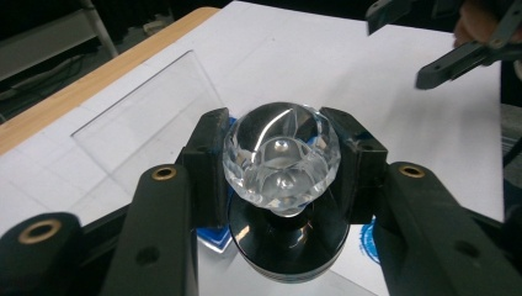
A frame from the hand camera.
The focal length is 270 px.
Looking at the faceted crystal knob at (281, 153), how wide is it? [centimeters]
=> 4.1 cm
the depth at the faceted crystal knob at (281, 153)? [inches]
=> 3.6 in
